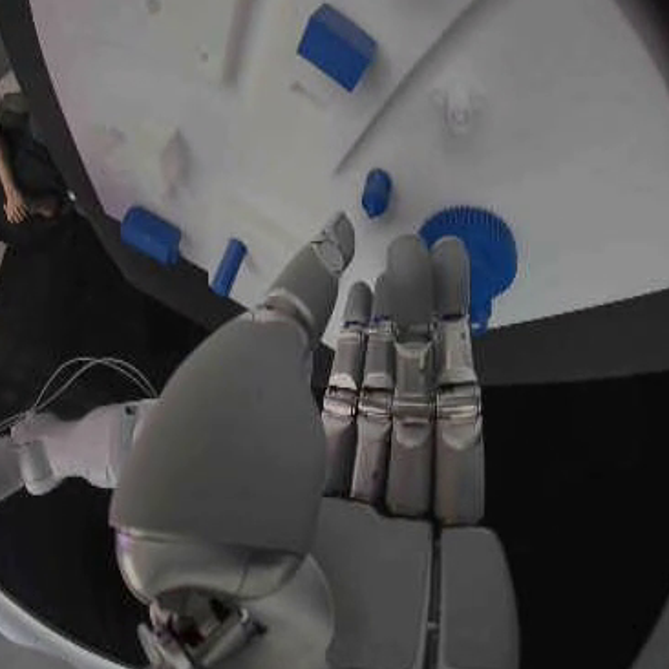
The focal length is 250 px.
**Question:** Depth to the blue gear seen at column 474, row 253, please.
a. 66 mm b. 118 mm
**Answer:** b

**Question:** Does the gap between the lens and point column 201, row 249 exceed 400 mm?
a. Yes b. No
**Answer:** b

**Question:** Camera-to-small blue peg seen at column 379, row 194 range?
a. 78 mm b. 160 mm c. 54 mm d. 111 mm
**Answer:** d

